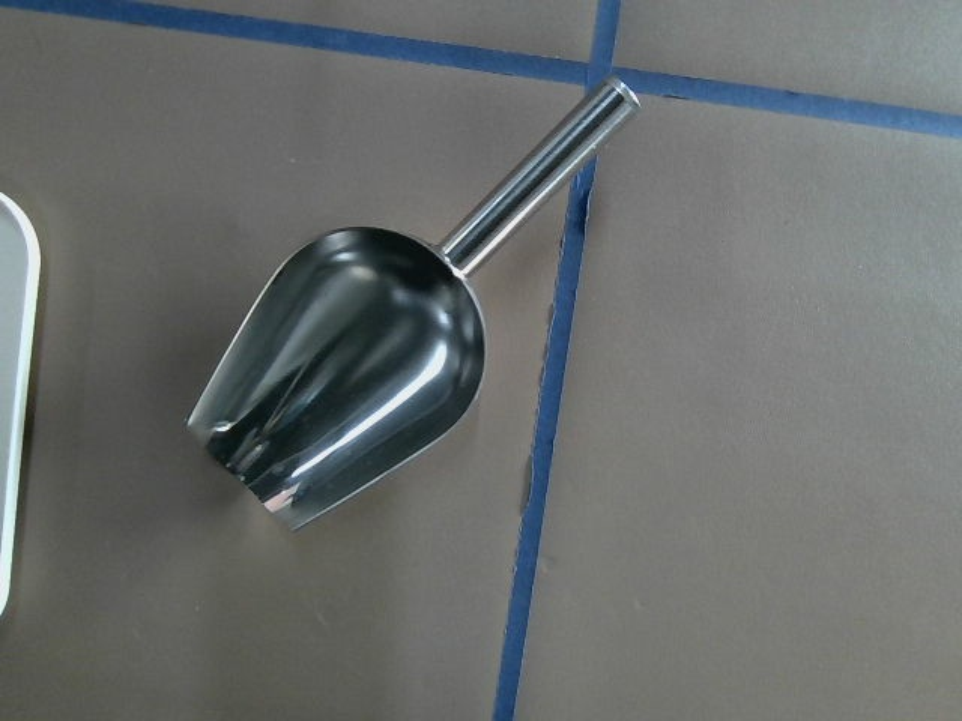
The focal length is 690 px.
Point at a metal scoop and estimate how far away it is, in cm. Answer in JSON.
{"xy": [352, 364], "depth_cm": 29.7}
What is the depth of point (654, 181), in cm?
32.0
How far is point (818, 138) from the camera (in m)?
0.318
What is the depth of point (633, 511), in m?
0.332
